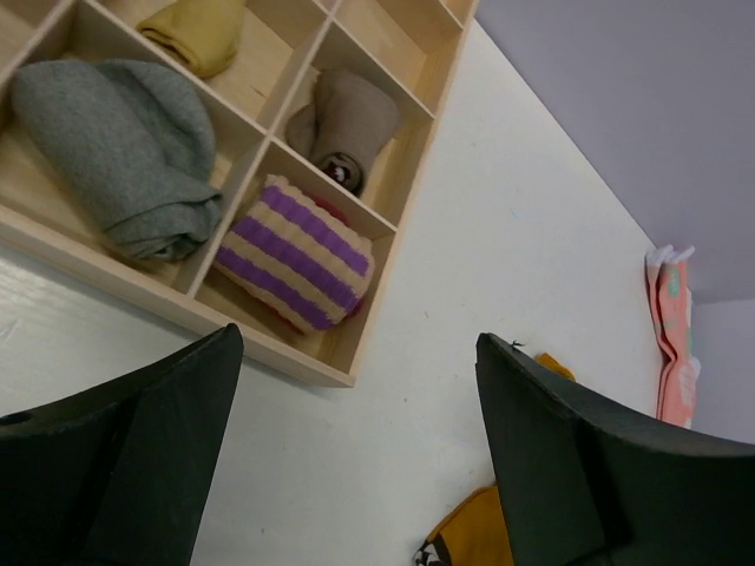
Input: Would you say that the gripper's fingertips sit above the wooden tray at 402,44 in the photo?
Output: Nope.
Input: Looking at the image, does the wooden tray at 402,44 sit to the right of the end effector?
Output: Yep.
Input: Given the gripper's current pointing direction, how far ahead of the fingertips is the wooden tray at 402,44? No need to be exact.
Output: 14 inches.
